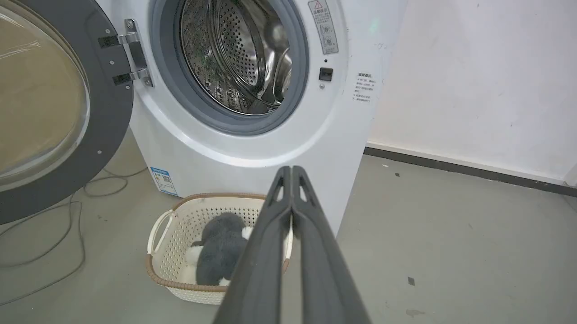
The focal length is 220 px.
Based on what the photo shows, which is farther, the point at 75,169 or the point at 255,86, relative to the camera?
the point at 255,86

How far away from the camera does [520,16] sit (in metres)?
0.594

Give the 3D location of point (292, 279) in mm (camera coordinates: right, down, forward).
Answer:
(8, 290, 548)

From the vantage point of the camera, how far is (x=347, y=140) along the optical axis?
0.430 m

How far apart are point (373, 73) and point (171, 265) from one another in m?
0.587

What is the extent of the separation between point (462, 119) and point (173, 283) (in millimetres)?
1020

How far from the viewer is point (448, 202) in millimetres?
802

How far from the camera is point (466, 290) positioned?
559mm

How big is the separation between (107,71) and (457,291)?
3.133 feet

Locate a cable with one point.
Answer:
[71,221]

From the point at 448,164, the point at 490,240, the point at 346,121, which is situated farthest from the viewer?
the point at 448,164

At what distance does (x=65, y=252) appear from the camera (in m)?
0.595

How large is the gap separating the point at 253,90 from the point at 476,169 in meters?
0.960

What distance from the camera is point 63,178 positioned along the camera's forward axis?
0.417 m

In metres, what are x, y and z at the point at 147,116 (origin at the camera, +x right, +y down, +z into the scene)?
(-0.354, -0.114, 0.550)

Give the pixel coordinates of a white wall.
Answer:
(473, 81)

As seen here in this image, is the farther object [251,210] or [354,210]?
[354,210]

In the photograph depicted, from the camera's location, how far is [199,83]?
0.569 m

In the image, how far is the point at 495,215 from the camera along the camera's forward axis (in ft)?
2.490
